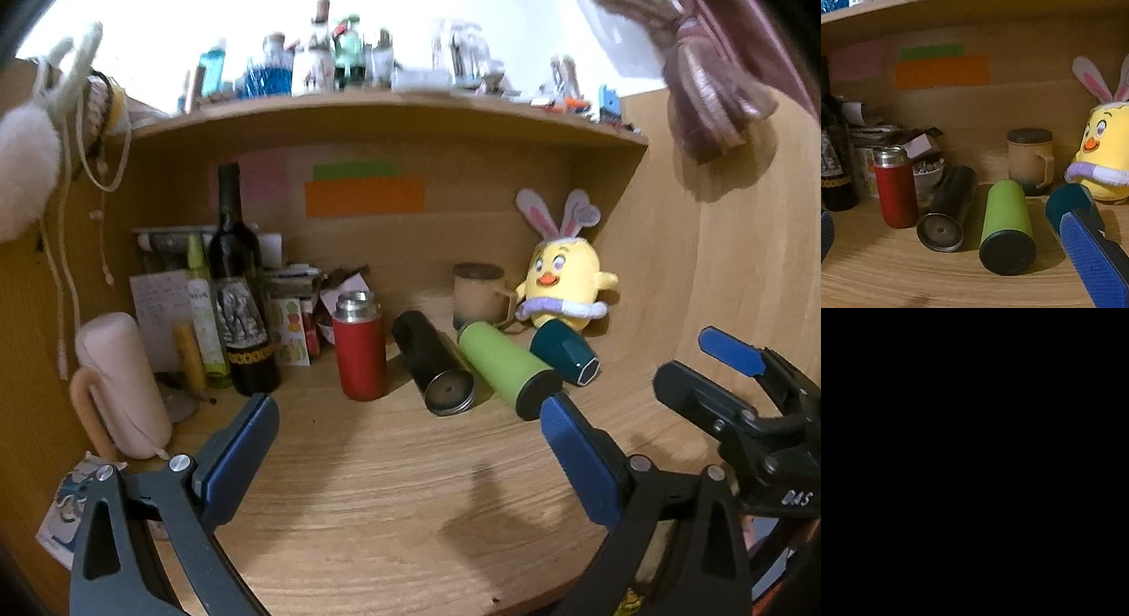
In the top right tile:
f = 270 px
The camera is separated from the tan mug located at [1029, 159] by 47.1 cm.
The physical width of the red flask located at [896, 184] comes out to 6.1 cm.
